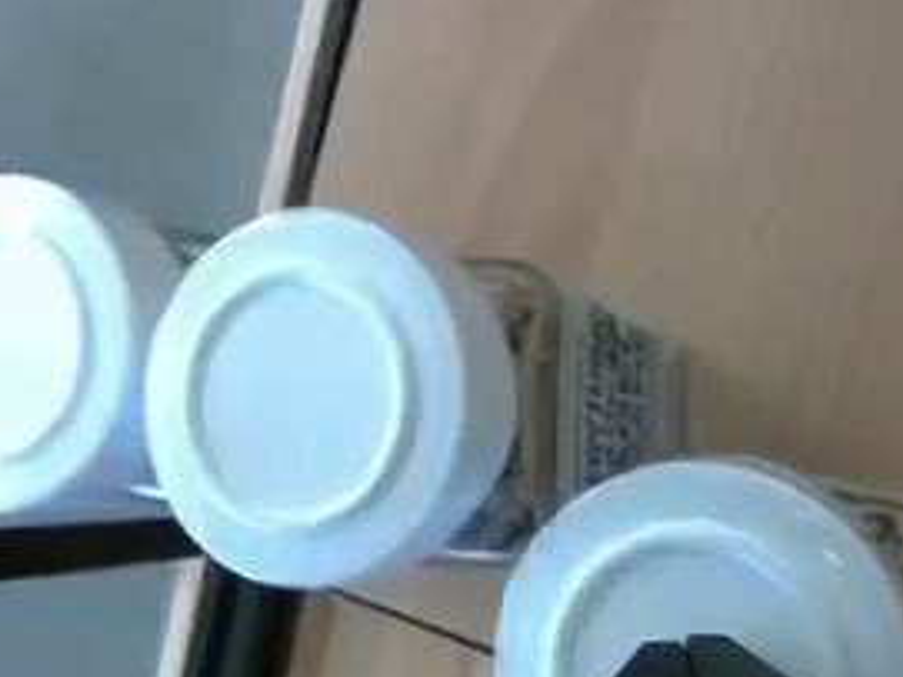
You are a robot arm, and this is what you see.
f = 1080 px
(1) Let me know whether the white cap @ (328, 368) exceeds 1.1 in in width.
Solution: yes
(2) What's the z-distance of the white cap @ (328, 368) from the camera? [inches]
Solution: 4.8
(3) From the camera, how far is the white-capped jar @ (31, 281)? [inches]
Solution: 5.3
